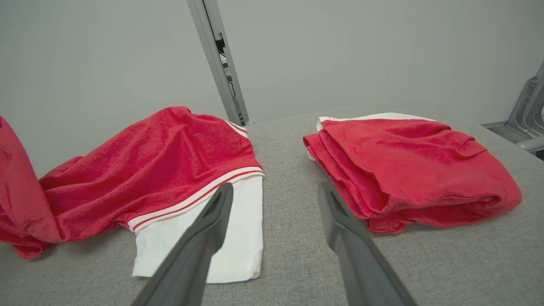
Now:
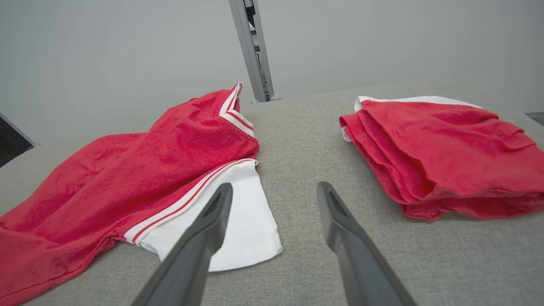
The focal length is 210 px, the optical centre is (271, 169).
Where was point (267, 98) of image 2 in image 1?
[242, 124]
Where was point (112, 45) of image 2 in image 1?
[83, 79]
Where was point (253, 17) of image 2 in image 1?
[223, 49]
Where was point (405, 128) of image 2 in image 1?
[361, 143]
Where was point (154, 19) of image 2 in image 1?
[126, 53]
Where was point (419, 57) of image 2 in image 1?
[381, 79]
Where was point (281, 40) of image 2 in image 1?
[252, 69]
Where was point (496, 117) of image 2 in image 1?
[449, 128]
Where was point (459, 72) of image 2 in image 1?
[418, 91]
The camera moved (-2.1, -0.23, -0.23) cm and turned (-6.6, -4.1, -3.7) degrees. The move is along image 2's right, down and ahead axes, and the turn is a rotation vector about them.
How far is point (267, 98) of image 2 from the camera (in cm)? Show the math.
Match in image 1: (242, 124)
Lens distortion: small
With the camera's turn undone = (242, 124) rotated by (6.6, 4.1, 3.7) degrees = (260, 97)
Shift in x = 260 − 267 = -7 px, too small to triangulate
Depth ≈ 69.3 cm
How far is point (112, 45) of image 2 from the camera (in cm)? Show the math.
Match in image 1: (83, 79)
Lens distortion: too large to triangulate
Depth ≈ 57.9 cm
